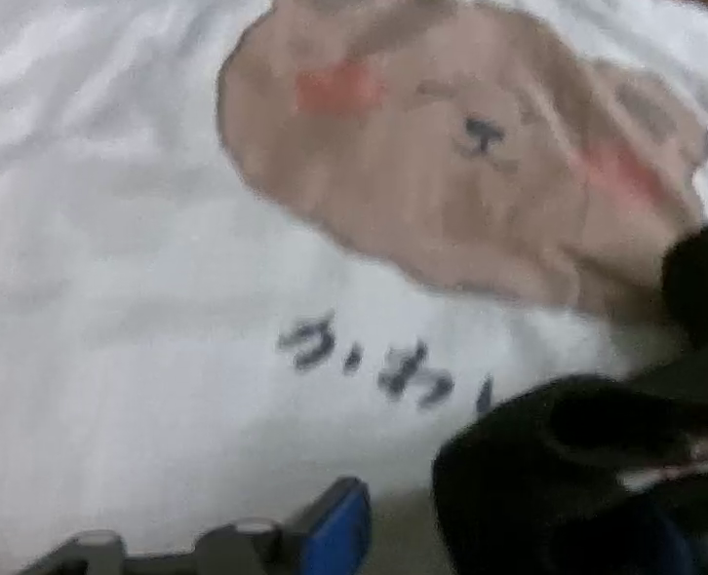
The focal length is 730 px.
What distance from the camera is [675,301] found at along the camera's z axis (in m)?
0.213

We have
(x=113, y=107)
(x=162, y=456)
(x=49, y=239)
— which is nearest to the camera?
(x=162, y=456)

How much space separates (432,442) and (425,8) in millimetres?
218

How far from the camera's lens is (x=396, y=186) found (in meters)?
0.243

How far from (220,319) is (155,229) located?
40 mm

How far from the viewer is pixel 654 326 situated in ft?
0.719

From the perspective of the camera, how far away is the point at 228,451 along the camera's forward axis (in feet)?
0.578

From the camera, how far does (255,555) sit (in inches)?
3.74

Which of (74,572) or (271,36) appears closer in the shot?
(74,572)

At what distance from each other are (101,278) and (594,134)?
0.198 metres

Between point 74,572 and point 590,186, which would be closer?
point 74,572

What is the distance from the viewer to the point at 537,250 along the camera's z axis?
0.233m

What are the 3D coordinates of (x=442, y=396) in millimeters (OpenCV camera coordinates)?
(24, 30, 195)

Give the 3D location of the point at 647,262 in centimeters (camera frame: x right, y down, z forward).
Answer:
(10.1, -0.9, 23.6)

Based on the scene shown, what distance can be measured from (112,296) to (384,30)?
0.174 m

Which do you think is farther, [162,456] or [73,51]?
[73,51]

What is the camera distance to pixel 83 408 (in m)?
0.178

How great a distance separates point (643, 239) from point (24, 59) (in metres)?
0.253

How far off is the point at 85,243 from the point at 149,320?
0.036 m

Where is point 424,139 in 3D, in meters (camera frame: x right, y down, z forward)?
(0.025, -0.054, 0.260)

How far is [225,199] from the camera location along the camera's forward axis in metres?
0.230

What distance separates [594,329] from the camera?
0.216 m

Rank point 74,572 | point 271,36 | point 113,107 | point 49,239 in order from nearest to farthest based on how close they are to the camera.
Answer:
1. point 74,572
2. point 49,239
3. point 113,107
4. point 271,36
